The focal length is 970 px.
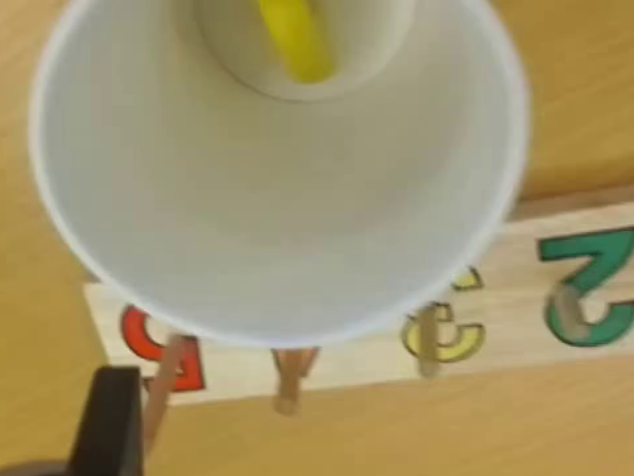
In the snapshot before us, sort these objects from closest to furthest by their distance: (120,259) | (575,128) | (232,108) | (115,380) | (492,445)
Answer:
(115,380) → (120,259) → (232,108) → (575,128) → (492,445)

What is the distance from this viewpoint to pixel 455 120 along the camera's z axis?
0.664ft

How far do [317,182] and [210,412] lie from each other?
0.484 feet

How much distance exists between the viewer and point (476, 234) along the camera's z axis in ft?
0.587

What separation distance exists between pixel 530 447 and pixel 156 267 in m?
0.198

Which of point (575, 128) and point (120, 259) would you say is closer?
point (120, 259)

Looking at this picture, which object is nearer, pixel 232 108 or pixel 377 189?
pixel 377 189

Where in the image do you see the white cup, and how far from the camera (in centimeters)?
[282,199], 22.9 centimeters

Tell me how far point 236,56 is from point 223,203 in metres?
0.064

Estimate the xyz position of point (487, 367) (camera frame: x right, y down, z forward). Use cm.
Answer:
(5.4, 4.2, 31.9)

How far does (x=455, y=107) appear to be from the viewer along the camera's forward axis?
0.669ft

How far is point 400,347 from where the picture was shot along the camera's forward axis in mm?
317

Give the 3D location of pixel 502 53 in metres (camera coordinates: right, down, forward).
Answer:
(0.029, -0.030, 0.160)

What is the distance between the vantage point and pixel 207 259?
0.208 m

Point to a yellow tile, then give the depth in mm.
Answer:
(288, 7), 247 mm

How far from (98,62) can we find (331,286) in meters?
0.066

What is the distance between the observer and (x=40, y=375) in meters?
0.347

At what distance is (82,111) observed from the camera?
0.191 m

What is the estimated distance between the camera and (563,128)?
0.947ft
